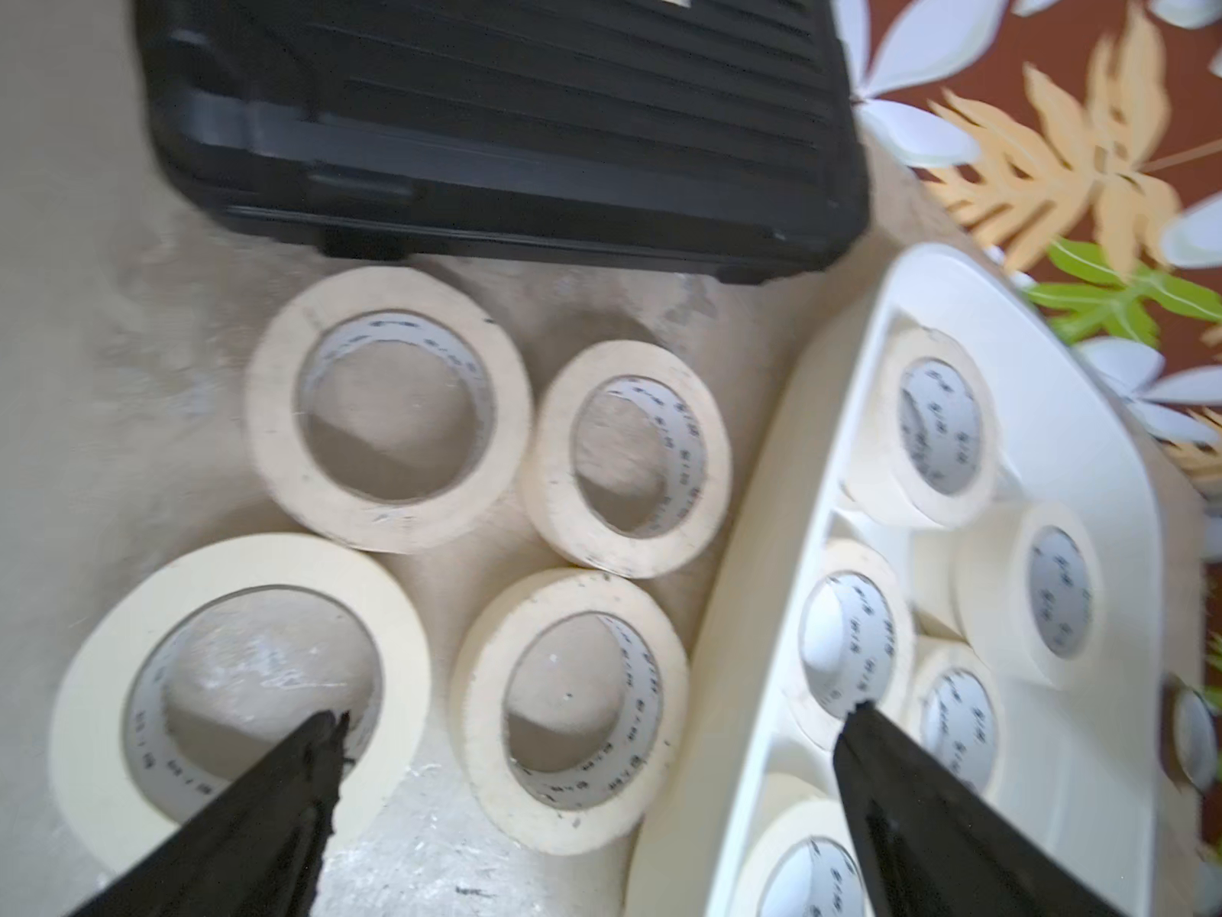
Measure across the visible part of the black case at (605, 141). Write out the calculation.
True span ≈ 34.4 cm
Endpoints: (153, 141), (856, 141)
Apparent span = 856 - 153 = 703 px
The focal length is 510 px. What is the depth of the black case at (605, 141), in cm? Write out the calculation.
Depth = focal length × true span / apparent span = 510 × 34.4 / 703 = 25.0 cm
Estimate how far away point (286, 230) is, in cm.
21.7
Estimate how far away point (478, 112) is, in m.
0.211
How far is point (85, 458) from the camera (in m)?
0.202
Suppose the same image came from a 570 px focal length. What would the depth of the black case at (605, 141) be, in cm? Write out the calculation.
Depth = focal length × true span / apparent span = 570 × 34.4 / 703 = 27.9 cm
